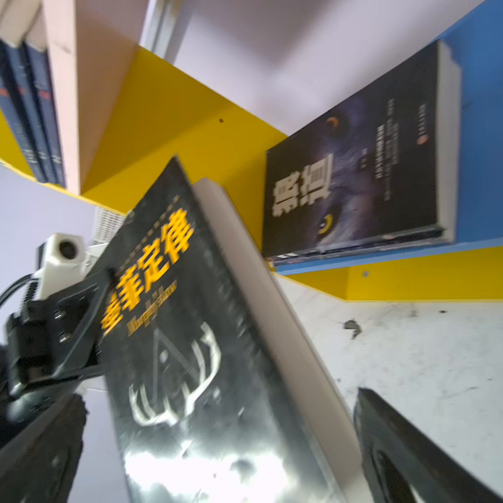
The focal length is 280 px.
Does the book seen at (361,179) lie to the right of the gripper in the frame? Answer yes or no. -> yes
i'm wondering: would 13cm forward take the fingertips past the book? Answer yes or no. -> no
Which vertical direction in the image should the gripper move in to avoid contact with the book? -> down
